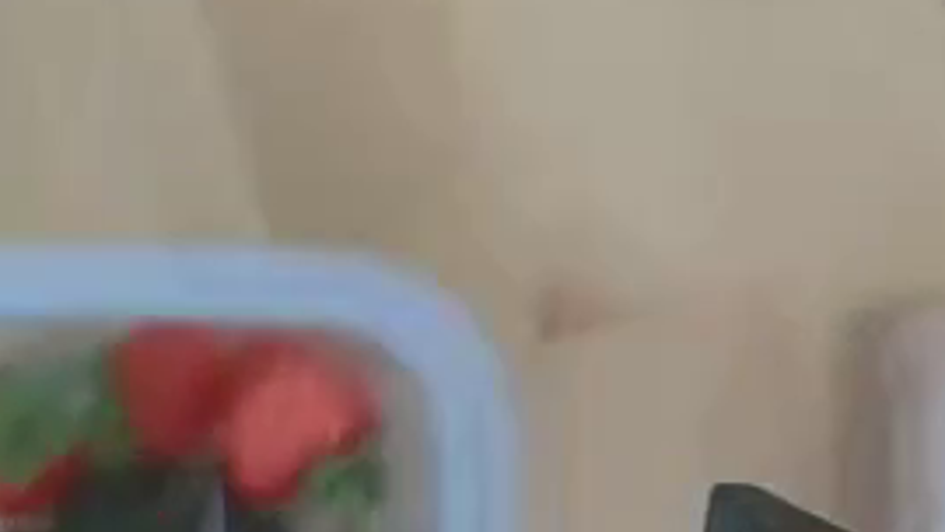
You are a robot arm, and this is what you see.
the red strawberry at (299,414) - width (metres): 0.030
